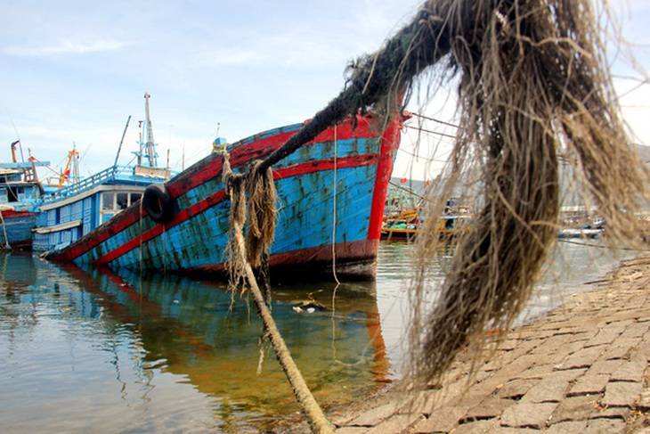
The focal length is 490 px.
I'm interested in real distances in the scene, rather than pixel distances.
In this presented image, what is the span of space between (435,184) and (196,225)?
37.1ft

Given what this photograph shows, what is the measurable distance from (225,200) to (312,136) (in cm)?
846

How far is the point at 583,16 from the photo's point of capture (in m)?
1.55

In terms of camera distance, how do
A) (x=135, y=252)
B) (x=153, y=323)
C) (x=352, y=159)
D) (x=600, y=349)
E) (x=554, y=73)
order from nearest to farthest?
1. (x=554, y=73)
2. (x=600, y=349)
3. (x=153, y=323)
4. (x=352, y=159)
5. (x=135, y=252)

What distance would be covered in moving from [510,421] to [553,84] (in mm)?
2325

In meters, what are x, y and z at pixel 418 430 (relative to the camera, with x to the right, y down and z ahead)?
(0.64, 1.46, 3.37)

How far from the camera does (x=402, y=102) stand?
7.96 ft

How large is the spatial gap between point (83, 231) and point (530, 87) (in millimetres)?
20266

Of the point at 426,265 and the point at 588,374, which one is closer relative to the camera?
the point at 426,265

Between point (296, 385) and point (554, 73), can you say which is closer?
point (554, 73)

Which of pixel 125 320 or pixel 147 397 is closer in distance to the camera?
pixel 147 397

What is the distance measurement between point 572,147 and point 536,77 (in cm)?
25

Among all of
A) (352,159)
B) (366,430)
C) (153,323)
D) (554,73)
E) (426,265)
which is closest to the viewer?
(554,73)

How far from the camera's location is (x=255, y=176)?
526cm

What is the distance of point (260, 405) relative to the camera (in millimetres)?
4547

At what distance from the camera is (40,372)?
5.60m

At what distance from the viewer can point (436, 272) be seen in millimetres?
2166

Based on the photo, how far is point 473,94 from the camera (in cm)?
172

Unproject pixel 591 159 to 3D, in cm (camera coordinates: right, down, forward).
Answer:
(83, -18, 154)

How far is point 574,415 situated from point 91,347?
19.7 feet

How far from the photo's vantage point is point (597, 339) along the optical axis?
15.7ft

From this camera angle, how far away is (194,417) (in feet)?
14.3

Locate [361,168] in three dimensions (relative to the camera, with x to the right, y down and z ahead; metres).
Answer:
(0.85, -1.14, 11.66)
